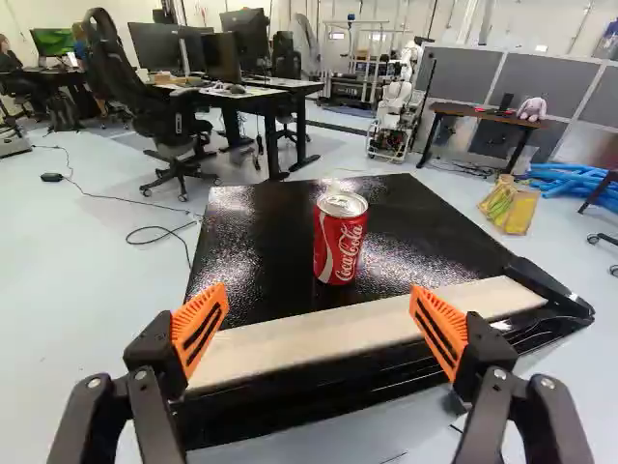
Determine whether the spot at pixel (356, 90) is positioned farther from the camera than the spot at pixel (227, 218).

yes

Ranking the spot at pixel (63, 94) and the spot at pixel (302, 148) by distance from the camera, which comes out farther? Reply in plain English.

Looks like the spot at pixel (63, 94).

Give the depth of the spot at pixel (135, 33) relative to the camera. Reply in plain English.

I'd say 1.90 meters.

Looking at this photo, is the spot at pixel (347, 352) farther from the camera than the spot at pixel (457, 63)?

no

Taking depth into account, what's the distance between the spot at pixel (227, 218) and the spot at pixel (302, 148)? Reply in plain English.

Around 2.34 meters.

